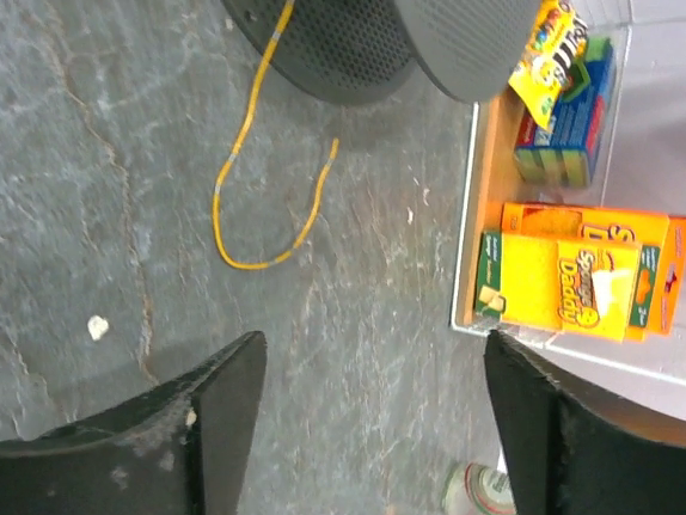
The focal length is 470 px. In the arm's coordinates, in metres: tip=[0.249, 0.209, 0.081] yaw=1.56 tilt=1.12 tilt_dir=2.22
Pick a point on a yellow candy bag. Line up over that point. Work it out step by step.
Yellow candy bag: pixel (556, 44)
Spot straight below the gripper: (220, 307)
Error right in the picture ≈ 0.319 m
Error up in the picture ≈ 0.138 m
Picture right, in the arm's axes = (cos(yaw), sin(yaw)) = (cos(1.56), sin(1.56)) = (0.011, 1.000)
Picture up, in the arm's axes = (-sin(yaw), cos(yaw)) = (-1.000, 0.011)
Move = error right · picture right + error up · picture up = 0.319 · (0.011, 1.000) + 0.138 · (-1.000, 0.011) = (-0.134, 0.321) m
New position = tip + move = (0.249, 0.209) + (-0.134, 0.321) = (0.115, 0.530) m
Length of the move = √((-0.134)² + 0.321²) = 0.348 m
Lined up before the move (within 0.02 m)? 0.348 ≥ 0.02, so no
